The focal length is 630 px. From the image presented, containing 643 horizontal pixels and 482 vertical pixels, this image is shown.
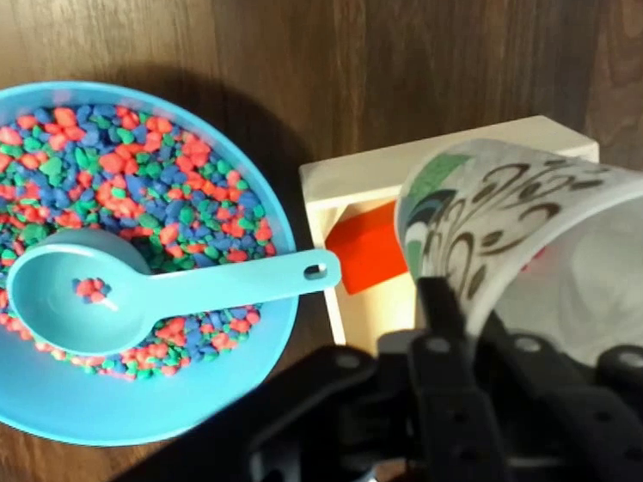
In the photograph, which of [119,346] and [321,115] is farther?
[321,115]

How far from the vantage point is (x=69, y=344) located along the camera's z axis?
292 millimetres

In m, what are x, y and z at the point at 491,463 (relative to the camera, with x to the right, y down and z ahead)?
(0.023, 0.030, 0.085)

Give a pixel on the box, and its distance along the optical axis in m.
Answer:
(369,174), 0.298 m

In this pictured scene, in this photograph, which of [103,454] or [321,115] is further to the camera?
[103,454]

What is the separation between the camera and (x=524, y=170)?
0.171m

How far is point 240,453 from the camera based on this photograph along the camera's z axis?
94mm

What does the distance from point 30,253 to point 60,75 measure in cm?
9.4

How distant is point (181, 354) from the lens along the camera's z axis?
0.328m

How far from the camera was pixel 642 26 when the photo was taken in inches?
12.64

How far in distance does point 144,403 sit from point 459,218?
0.710ft

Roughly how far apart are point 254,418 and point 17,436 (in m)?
0.340

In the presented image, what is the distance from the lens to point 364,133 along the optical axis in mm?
329

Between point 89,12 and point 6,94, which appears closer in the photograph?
point 6,94

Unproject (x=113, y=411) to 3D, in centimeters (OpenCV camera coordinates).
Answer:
(-10.6, 8.7, 31.9)

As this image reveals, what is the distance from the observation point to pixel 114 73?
12.04 inches

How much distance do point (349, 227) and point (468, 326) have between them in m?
0.195

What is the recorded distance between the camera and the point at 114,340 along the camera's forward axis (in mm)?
292
